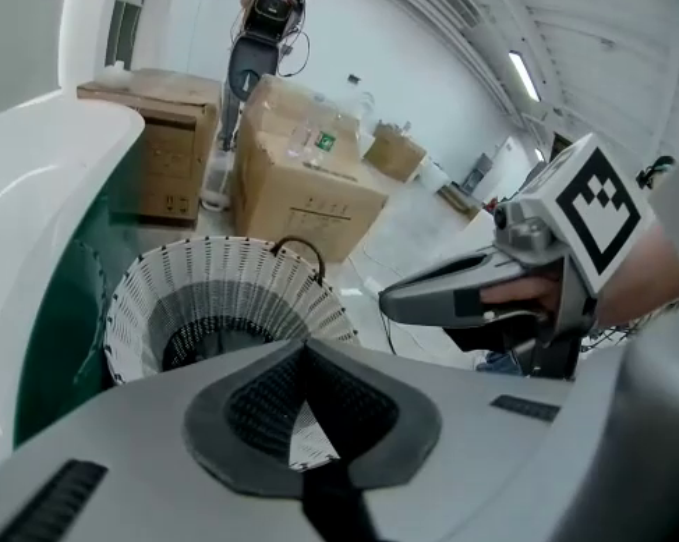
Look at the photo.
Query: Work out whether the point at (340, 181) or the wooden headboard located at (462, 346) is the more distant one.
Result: No wooden headboard in view
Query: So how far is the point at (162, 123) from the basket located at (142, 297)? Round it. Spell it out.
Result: Fifty-two centimetres
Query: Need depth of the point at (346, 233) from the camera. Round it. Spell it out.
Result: Ninety-five centimetres
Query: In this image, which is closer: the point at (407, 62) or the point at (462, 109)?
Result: The point at (407, 62)
